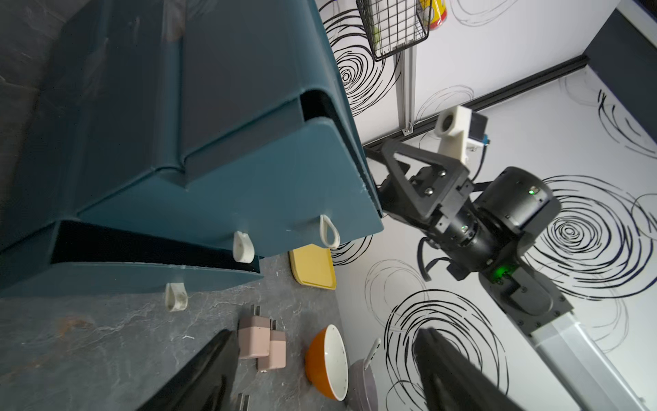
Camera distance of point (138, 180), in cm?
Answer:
10.8 centimeters
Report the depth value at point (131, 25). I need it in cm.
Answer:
15.3 centimeters
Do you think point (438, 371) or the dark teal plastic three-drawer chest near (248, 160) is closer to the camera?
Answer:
point (438, 371)
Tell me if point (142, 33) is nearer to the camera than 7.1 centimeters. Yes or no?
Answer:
no
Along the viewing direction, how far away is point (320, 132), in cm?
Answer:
9.1 centimeters
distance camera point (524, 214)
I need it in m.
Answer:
0.265 meters
